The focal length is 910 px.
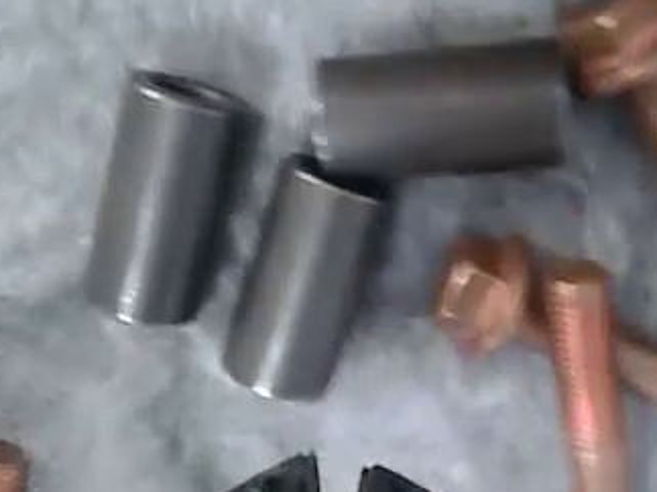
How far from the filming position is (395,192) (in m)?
0.149

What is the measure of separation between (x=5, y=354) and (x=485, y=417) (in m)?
0.084

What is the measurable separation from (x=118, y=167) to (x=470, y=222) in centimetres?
5.4

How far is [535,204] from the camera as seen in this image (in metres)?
0.146

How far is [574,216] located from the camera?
0.145 metres

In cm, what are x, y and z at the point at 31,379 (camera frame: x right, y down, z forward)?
(-5.1, 2.3, 16.4)

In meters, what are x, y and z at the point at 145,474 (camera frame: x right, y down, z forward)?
(-0.033, 0.041, 0.165)

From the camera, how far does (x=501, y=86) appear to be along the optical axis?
12.9 centimetres

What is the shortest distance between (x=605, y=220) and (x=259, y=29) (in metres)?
0.061

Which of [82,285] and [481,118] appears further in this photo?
[82,285]

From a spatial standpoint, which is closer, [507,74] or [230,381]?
[507,74]

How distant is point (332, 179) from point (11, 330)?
64mm

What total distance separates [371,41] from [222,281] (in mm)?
46

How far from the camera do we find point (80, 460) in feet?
0.545

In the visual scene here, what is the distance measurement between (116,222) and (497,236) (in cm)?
5.9

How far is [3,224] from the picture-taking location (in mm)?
158

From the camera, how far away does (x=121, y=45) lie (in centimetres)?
14.9

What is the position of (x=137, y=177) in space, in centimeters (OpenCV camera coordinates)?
(-2.8, -1.0, 13.9)

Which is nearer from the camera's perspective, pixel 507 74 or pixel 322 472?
pixel 507 74

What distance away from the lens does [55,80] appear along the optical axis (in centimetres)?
15.2

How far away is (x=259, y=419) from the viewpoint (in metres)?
0.160
